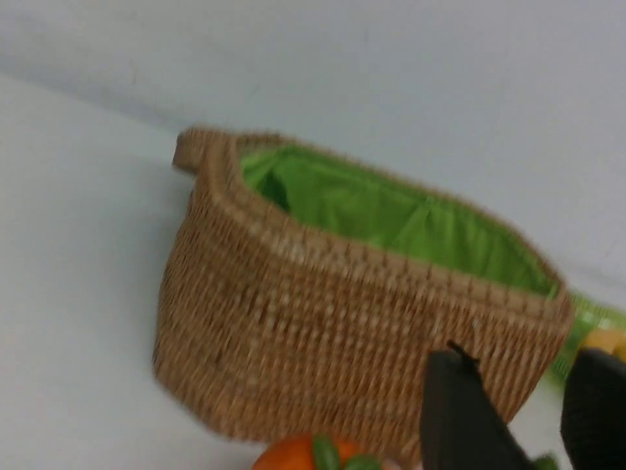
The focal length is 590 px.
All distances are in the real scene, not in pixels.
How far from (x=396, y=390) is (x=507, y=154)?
537 millimetres

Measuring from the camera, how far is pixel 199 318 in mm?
337

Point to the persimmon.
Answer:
(293, 457)

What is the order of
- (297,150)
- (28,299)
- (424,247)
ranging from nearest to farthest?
(28,299) → (297,150) → (424,247)

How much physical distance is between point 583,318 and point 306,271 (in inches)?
19.80

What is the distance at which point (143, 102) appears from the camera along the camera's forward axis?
0.727m

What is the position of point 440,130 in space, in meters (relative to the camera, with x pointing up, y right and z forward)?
(0.137, 0.167, 0.784)

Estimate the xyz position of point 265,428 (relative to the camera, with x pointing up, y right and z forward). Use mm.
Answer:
(-115, -28, 347)

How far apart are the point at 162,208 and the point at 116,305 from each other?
176mm

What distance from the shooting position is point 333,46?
0.717 metres

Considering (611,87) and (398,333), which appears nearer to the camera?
(398,333)

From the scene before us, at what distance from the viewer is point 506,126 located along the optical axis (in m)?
0.791

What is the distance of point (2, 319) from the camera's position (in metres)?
0.351

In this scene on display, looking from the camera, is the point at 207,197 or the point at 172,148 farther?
the point at 172,148

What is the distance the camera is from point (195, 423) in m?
0.344

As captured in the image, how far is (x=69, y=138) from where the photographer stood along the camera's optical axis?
62.4 centimetres

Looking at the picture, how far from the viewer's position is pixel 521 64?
29.57 inches

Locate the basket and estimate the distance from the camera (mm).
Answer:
[325,327], 325 mm

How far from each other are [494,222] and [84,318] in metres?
0.316
